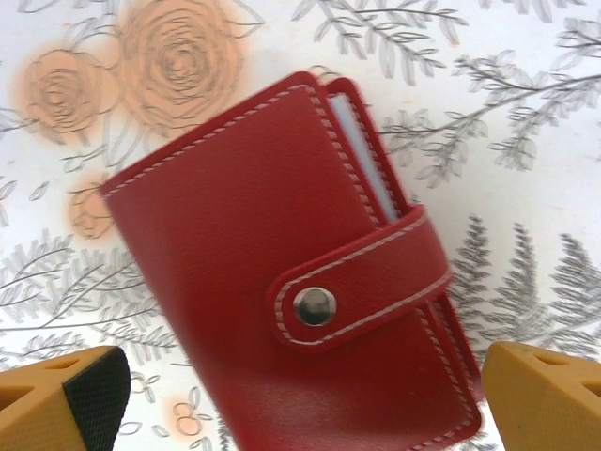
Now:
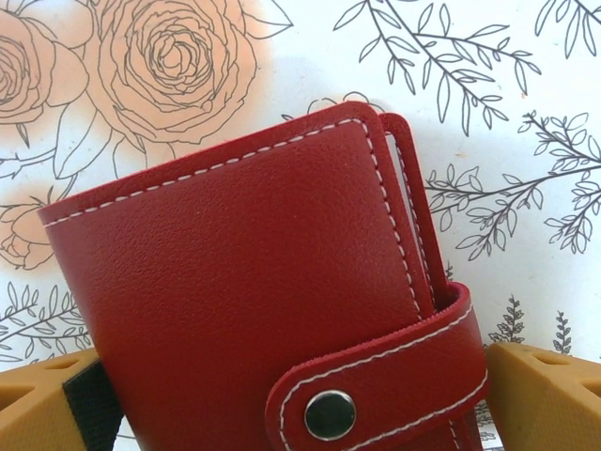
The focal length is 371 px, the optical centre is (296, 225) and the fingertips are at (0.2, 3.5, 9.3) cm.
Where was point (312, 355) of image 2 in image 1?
[295, 264]
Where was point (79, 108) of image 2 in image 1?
[119, 112]
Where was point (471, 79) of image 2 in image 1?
[409, 39]
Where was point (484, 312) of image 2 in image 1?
[448, 230]
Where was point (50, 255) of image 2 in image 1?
[109, 224]
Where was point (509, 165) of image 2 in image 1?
[450, 104]
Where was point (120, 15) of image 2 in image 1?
[138, 38]
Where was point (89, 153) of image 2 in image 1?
[128, 144]
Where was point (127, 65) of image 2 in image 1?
[147, 74]
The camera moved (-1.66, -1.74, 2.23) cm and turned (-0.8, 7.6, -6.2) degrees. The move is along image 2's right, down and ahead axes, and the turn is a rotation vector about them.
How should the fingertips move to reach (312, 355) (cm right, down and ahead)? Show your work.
In image 1: (295, 264)
Lens distortion: small
Corrected for the turn = (295, 264) rotated by (0.8, -7.6, 6.2) degrees = (242, 256)
Shift in y = 256 − 355 = -99 px
Pixels from centre = 256 − 225 = 31 px
Depth = (focal length × move down − pixels from centre × move ahead) ÷ shift = (371 × (-1.74) − 31 × 2.23) ÷ (-99) = (-645.54 − 69.13) ÷ (-99) = -714.67 ÷ (-99) = 7.2 cm
Right of the camera = (x − centre x) × depth ÷ focal length = (312 − 296) × 7.2 ÷ 371 = 0.3 cm
Down from the camera = (y − centre y) × depth ÷ focal length = (355 − 225) × 7.2 ÷ 371 = 2.5 cm
From the fingertips = (right, down, depth) − fingertips = (0.3, 2.5, 7.2) − (0.2, 3.5, 9.3) = (0.1, -1.0, -2.1) cm
Between the fingers? maybe
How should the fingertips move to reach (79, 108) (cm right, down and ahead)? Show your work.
In image 1: (119, 112)
Lens distortion: small
Corrected for the turn = (119, 112) rotated by (0.8, -7.6, 6.2) degrees = (68, 75)
Shift in y = 75 − 108 = -33 px
Pixels from centre = 75 − 225 = -150 px
Depth = (focal length × move down − pixels from centre × move ahead) ÷ shift = (371 × (-1.74) − (-150) × 2.23) ÷ (-33) = (-645.54 − (-334.5)) ÷ (-33) = -311.04 ÷ (-33) = 9.4 cm
Right of the camera = (x − centre x) × depth ÷ focal length = (79 − 296) × 9.4 ÷ 371 = -5.5 cm
Down from the camera = (y − centre y) × depth ÷ focal length = (108 − 225) × 9.4 ÷ 371 = -3.0 cm
From the fingertips = (right, down, depth) − fingertips = (-5.5, -3.0, 9.4) − (0.2, 3.5, 9.3) = (-5.7, -6.5, 0.1) cm
Between the fingers? no
